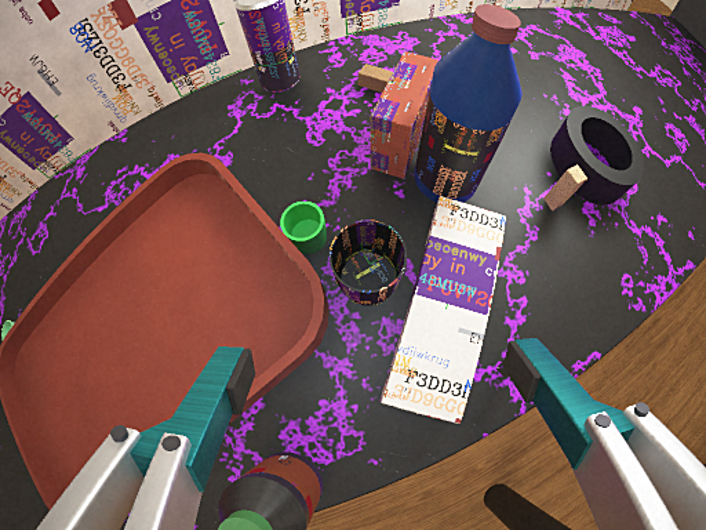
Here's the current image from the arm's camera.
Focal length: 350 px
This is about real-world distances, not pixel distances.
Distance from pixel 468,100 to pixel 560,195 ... 17.3 cm
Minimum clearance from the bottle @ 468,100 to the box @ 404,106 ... 0.6 cm
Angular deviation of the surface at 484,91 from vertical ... 29 degrees
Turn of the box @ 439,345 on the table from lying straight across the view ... 72 degrees
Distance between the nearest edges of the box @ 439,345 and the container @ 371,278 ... 1.4 cm
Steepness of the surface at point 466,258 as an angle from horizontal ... 0 degrees
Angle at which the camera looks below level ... 71 degrees
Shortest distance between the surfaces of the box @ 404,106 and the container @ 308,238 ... 7.9 cm
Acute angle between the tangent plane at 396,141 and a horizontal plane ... 90 degrees
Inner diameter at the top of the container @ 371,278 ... 5.5 cm
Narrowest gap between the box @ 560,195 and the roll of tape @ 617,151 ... 2.6 cm
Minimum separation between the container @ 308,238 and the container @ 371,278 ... 2.3 cm
